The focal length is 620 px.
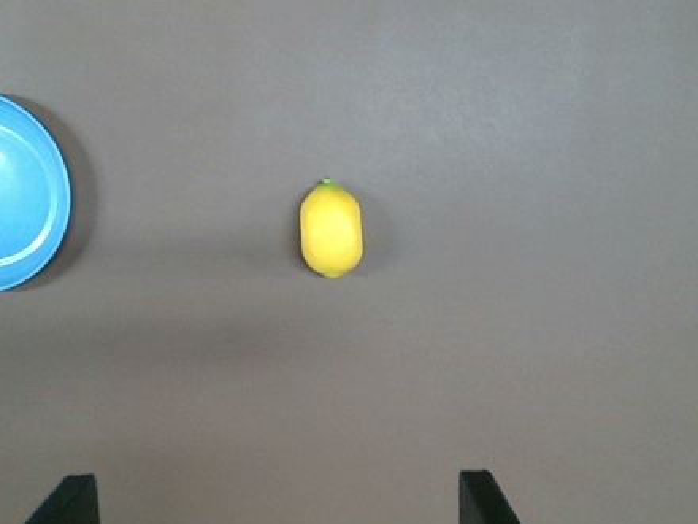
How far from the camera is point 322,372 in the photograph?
0.635 metres

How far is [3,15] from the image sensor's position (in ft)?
1.872

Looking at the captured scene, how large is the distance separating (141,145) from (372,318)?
0.939 feet

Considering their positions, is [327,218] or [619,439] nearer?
[327,218]

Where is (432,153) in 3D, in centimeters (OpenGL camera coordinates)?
(8.0, 10.6, -60.0)

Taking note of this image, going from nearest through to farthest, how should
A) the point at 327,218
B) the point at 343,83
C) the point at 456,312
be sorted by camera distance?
1. the point at 327,218
2. the point at 343,83
3. the point at 456,312

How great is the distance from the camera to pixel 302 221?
1.872 feet

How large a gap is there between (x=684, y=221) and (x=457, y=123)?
245mm

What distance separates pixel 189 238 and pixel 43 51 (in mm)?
229

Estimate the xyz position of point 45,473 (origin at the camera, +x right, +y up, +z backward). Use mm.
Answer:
(-330, -230, -649)

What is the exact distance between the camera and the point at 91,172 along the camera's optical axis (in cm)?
59.7

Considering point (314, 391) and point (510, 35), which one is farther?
point (314, 391)

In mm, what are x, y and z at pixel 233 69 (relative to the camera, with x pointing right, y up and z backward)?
(-111, 185, -584)

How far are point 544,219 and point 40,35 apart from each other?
0.523 metres

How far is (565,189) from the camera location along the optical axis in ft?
1.997

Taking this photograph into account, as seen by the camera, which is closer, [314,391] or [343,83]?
[343,83]

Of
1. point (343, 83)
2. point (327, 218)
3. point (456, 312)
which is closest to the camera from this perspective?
point (327, 218)

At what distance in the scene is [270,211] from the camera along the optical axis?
1.991 ft

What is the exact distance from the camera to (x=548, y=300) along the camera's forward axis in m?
0.627

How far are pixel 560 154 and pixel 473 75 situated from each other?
0.376ft

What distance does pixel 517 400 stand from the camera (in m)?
0.644

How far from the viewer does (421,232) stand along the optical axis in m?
0.613

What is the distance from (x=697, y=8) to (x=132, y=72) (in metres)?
0.538
